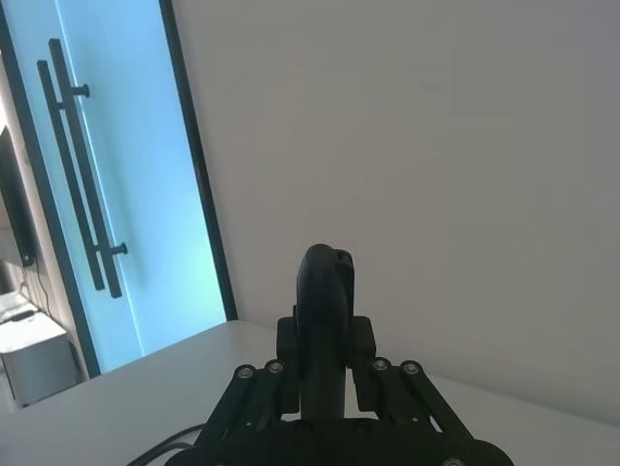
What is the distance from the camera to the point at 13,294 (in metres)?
3.117

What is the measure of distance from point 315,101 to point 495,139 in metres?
0.269

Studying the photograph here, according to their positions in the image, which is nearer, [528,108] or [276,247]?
[528,108]

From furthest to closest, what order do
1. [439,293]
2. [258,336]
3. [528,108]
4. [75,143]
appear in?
1. [75,143]
2. [258,336]
3. [439,293]
4. [528,108]

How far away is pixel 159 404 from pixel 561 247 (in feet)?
1.661

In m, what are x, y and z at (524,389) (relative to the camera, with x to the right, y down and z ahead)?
(0.237, 0.173, 0.472)

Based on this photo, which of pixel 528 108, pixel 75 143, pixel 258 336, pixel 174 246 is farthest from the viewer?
pixel 75 143

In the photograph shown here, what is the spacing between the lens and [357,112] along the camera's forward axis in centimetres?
56.4

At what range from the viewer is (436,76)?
47.0cm

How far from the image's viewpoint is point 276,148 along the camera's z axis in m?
0.704

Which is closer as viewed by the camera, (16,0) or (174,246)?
(174,246)

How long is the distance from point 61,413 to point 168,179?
61.4 cm

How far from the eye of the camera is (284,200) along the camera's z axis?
719 mm

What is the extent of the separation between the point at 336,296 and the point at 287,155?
1.816 ft

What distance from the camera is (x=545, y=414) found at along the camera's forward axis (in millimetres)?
427

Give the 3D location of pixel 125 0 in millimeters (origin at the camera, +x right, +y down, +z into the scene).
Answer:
(-438, -552, 1008)

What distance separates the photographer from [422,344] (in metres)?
0.567

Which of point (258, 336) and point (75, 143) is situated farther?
point (75, 143)

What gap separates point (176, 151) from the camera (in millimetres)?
987

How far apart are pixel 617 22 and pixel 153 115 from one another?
36.90 inches

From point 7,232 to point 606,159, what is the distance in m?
3.118

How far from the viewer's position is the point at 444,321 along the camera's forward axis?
53.4 cm

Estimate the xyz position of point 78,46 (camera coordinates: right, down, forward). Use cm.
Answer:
(-70.5, -57.0, 129.0)
